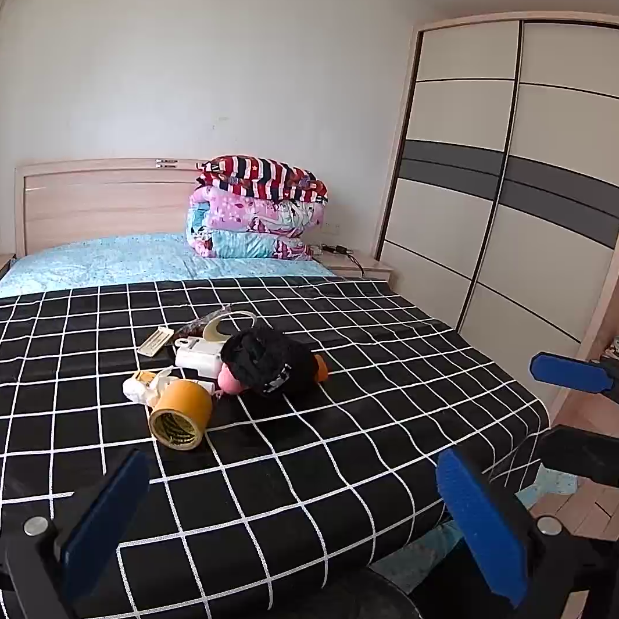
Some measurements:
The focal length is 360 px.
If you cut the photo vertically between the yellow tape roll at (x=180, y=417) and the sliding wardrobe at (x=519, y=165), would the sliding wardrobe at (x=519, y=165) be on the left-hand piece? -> no
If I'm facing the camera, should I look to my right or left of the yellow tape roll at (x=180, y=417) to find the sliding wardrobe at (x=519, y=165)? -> left
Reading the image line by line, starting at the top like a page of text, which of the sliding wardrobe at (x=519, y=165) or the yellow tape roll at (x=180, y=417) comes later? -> the yellow tape roll
